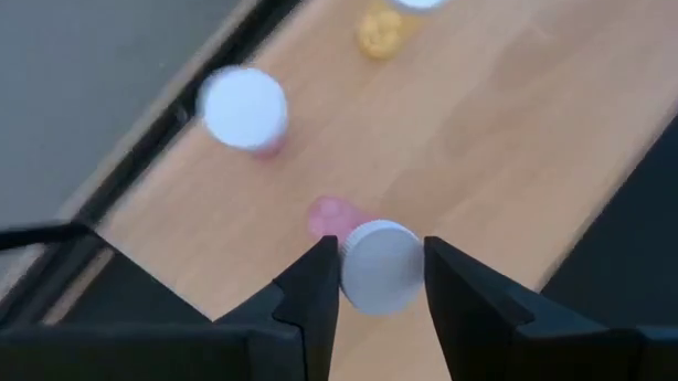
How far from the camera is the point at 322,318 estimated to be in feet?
0.25

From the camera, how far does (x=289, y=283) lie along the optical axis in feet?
0.24

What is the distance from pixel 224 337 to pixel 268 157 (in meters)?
0.13

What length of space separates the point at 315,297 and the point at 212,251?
3.96 inches

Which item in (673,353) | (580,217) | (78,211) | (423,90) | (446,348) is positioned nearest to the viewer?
(673,353)

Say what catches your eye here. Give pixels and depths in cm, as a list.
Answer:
- white cap [380,267]: 9.8 cm

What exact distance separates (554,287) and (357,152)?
0.15 metres

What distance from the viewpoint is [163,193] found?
151mm

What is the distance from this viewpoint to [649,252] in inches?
8.94

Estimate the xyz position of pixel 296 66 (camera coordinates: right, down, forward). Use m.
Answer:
(-0.019, -0.055, 0.159)

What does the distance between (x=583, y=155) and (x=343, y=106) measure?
0.441ft

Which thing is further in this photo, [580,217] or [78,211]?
[580,217]

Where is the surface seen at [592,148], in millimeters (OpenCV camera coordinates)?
(138, -23, 190)

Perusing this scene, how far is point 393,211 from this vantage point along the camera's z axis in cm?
17.1

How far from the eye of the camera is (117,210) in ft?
0.49

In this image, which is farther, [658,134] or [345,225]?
[658,134]

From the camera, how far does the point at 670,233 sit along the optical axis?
228mm

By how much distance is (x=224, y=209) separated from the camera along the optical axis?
0.16m
